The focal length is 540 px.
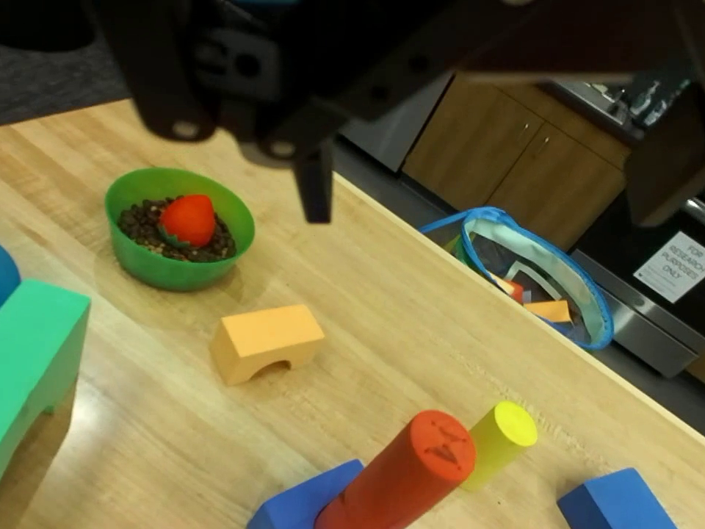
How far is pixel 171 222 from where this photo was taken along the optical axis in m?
0.553

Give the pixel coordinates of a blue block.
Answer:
(303,499)

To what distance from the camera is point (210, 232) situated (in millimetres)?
573

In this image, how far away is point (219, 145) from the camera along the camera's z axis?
0.762 metres

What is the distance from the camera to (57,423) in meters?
0.422

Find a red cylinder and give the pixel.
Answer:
(399, 473)

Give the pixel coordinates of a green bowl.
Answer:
(167, 270)

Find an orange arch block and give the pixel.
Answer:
[270,336]

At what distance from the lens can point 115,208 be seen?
0.544m

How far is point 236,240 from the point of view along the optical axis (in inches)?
23.57

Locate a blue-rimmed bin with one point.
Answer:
(601, 308)

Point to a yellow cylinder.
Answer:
(498, 449)
